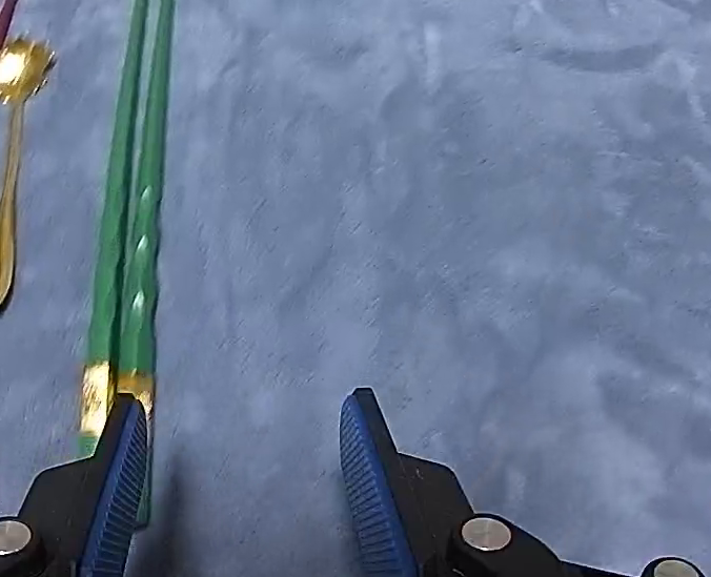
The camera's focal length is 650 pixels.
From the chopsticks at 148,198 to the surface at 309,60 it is 0.080 m.
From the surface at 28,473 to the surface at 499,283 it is 0.137 m.
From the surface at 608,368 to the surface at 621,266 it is 0.033 m.
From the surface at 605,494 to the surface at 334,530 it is 0.068 m.
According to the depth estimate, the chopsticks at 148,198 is 0.189 m from the camera.
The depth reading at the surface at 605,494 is 0.151 m.
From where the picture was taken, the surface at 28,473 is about 0.149 m away.
